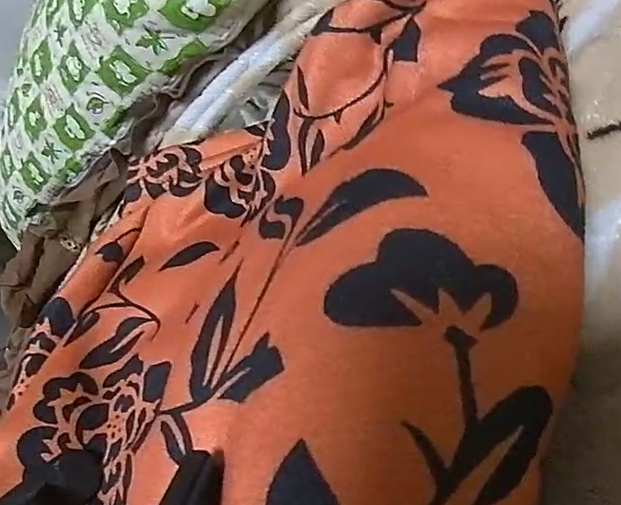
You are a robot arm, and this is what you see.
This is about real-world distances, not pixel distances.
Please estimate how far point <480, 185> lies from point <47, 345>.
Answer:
7.5in.
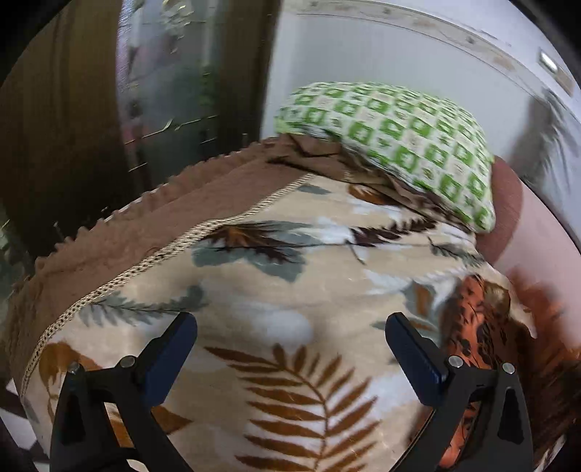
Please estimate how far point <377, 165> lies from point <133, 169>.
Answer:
26.1in.
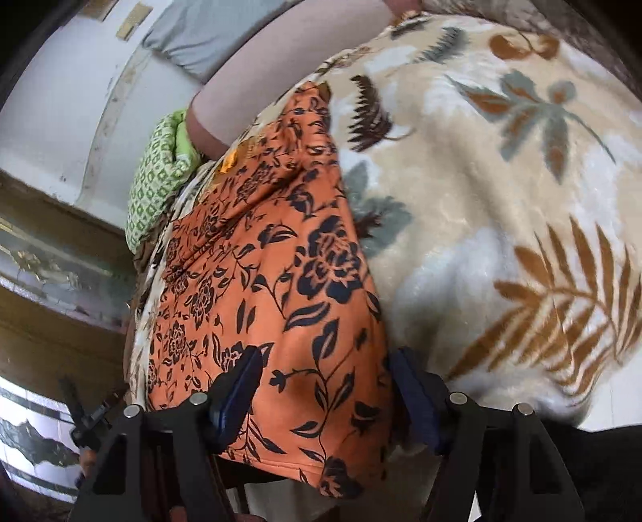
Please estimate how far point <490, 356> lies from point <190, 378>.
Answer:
13.1in.
